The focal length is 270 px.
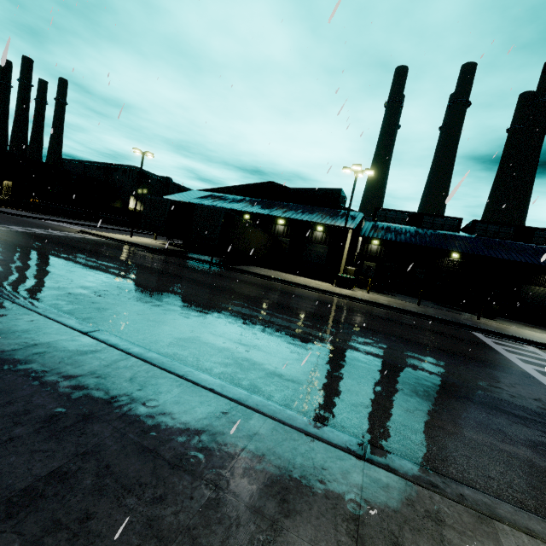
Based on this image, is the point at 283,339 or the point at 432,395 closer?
the point at 432,395

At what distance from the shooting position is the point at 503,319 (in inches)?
990

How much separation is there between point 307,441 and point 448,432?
296 cm

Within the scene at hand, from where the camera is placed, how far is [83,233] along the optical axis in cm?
2758

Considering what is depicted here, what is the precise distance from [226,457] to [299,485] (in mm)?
789

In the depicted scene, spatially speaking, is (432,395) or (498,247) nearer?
(432,395)

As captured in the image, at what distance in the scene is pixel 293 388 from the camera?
511 centimetres

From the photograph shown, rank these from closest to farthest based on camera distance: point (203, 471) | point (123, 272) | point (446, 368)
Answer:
point (203, 471)
point (446, 368)
point (123, 272)

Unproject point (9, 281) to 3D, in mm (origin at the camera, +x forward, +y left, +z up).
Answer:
(7996, 7709, -262)

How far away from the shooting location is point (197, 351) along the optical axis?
5898 mm

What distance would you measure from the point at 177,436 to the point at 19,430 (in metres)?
1.50

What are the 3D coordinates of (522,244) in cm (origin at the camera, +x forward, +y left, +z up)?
(3050, -2788, 319)

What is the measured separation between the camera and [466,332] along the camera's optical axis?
15.0 metres

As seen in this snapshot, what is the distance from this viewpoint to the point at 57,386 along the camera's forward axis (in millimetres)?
3457

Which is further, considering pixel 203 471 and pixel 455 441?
pixel 455 441

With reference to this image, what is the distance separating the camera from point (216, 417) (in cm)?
346

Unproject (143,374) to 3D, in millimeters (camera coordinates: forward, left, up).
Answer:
(4090, 1936, -1527)

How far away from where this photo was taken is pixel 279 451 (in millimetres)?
3098

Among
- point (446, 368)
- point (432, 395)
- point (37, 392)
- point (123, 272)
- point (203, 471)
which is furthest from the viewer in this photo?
point (123, 272)

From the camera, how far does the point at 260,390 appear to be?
4.82m

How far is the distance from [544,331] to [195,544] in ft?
99.3

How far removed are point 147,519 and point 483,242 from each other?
37928 mm

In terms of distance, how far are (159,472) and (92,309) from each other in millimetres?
5938
